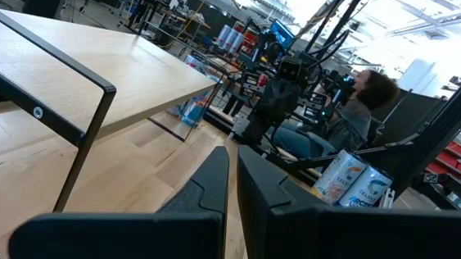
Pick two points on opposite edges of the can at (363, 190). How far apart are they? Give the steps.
Real size ≈ 5.7 cm
Endpoints: (355, 183), (375, 201)
Apparent size = √((375 - 355)² + (201 - 183)²) = 27 px
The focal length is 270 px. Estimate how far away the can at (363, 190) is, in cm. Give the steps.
Distance from the camera = focal length × real size / apparent size = 270 × 5.7 / 27 = 57.0 cm
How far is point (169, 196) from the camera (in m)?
0.395
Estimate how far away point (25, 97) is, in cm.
16.8
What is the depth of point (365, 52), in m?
4.384
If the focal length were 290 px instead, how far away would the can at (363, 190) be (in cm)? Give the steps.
Distance from the camera = focal length × real size / apparent size = 290 × 5.7 / 27 = 61.2 cm
